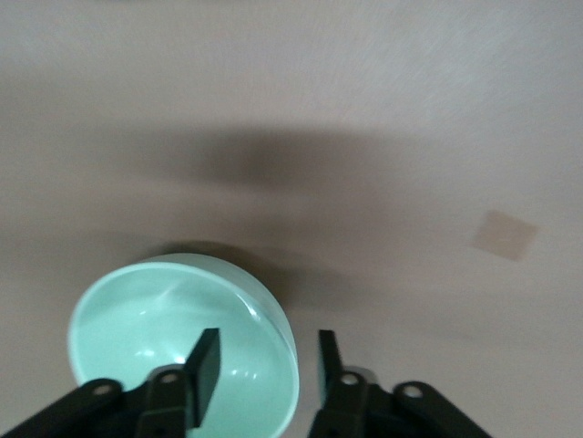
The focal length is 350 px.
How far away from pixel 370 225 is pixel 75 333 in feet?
0.59

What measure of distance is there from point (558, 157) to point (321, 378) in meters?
0.17

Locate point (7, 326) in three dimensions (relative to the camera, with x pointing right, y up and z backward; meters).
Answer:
(-0.226, -0.083, -0.275)

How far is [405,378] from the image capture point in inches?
9.54

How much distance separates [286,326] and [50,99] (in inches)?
7.81

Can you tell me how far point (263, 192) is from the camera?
214 millimetres

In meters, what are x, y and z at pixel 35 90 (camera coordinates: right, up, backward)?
(-0.157, 0.079, -0.213)

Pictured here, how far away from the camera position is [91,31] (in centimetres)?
19.8

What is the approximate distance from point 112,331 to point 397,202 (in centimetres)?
19.4

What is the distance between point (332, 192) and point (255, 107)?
6.6cm

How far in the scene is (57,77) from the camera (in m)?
0.21

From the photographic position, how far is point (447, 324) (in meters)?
0.23

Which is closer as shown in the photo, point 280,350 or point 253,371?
point 280,350

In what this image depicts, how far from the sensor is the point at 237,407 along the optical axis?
226 mm

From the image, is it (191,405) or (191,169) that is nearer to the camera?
(191,405)

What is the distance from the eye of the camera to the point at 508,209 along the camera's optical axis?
19.8 cm

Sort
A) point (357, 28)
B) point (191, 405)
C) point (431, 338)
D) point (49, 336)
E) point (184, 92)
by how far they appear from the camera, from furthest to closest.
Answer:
point (49, 336) > point (431, 338) > point (184, 92) > point (357, 28) > point (191, 405)

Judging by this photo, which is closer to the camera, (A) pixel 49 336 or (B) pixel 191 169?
(B) pixel 191 169

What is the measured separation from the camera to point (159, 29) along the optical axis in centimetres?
19.3

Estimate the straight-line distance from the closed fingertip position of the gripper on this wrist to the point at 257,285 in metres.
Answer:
0.05

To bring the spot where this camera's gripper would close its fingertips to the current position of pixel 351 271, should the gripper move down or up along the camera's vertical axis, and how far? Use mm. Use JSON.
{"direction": "up", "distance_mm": 28}

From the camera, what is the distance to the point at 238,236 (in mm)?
226

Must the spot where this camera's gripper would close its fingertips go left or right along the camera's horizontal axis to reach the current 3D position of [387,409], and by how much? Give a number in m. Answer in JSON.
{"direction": "right", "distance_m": 0.040}

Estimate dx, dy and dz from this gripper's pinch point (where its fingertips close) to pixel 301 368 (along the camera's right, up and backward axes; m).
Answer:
(0.016, -0.046, -0.089)

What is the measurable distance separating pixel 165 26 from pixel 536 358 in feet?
0.99

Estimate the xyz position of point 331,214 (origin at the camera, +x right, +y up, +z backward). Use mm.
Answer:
(22, 3, -213)

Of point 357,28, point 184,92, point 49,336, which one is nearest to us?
point 357,28
